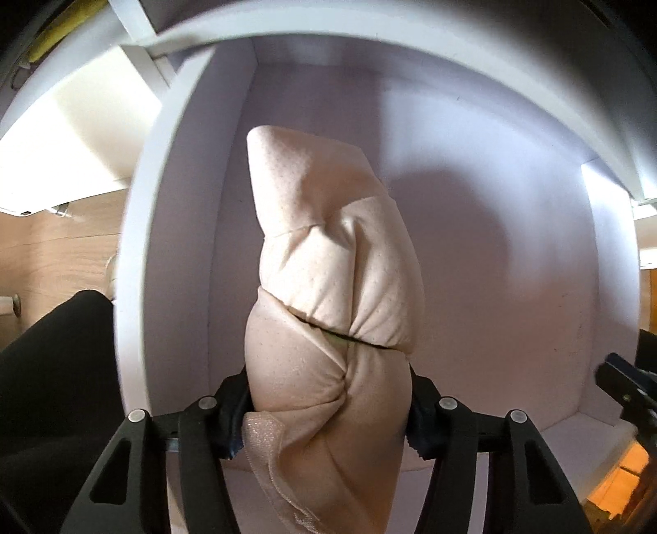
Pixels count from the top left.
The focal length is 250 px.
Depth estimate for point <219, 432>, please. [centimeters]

6.5

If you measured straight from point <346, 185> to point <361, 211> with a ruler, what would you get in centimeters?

1.2

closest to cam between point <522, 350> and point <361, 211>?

point <361, 211>

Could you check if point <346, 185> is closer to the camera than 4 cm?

No

